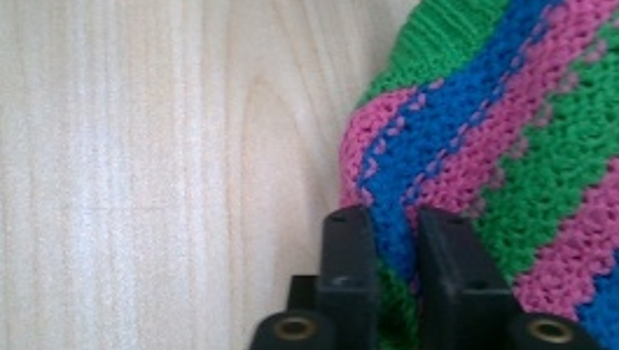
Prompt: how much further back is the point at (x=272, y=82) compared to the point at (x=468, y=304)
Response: 0.067 m

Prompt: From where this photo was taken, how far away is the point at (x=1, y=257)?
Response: 0.117 m

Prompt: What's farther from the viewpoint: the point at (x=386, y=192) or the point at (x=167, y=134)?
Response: the point at (x=167, y=134)

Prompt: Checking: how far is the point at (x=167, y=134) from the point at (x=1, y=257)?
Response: 0.046 m

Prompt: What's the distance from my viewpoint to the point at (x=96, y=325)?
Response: 0.112 m

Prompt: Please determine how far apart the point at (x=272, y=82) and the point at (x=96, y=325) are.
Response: 0.072 m

